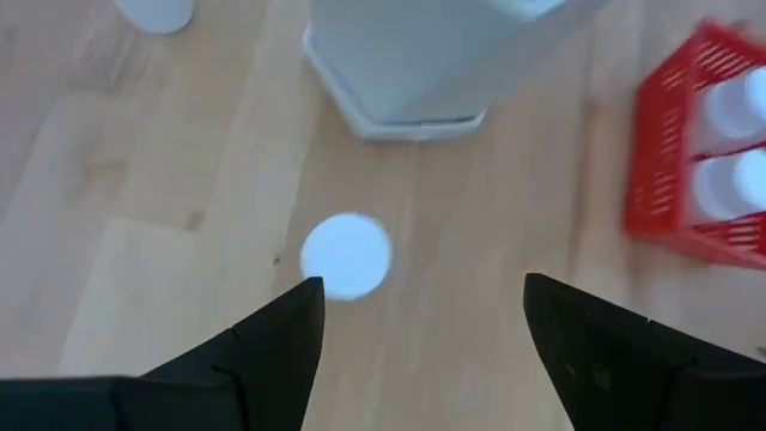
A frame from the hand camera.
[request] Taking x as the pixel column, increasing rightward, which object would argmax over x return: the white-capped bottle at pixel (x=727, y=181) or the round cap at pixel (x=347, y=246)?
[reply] The white-capped bottle.
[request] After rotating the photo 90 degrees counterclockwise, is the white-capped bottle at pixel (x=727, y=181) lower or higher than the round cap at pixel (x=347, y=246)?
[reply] Higher.
